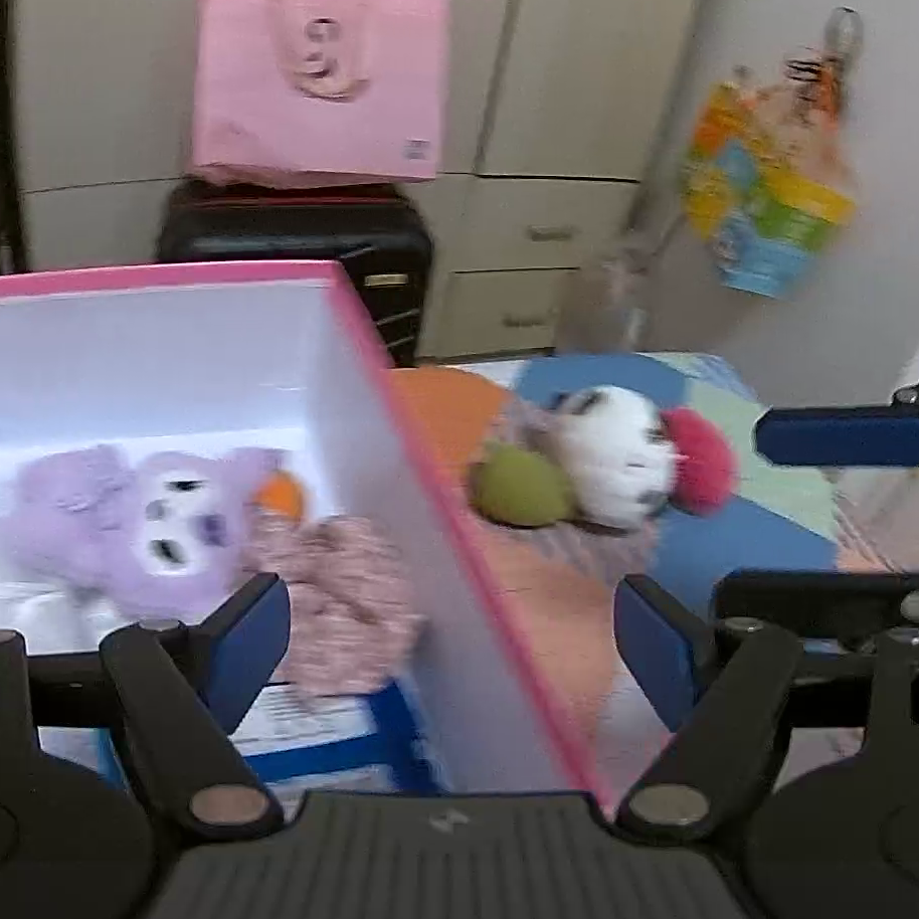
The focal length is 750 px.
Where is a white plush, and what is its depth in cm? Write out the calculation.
Position in the image: (611, 442)
Edges: (586, 390), (646, 519)
Span in pixels = sqrt((646 - 586)**2 + (519 - 390)**2) = 142 px
Real span ~ 7.8 cm
Depth = focal length * real span / span in pixels = 750 * 7.8 / 142 = 41.2 cm
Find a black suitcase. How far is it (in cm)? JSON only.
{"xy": [371, 229], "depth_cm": 93.8}
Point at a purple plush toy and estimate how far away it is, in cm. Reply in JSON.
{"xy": [153, 534], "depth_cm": 27.4}
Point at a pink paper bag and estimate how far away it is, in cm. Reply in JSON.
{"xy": [321, 84], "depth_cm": 86.8}
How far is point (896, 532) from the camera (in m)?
1.03
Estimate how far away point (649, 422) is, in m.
0.39
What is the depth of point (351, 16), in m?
0.86
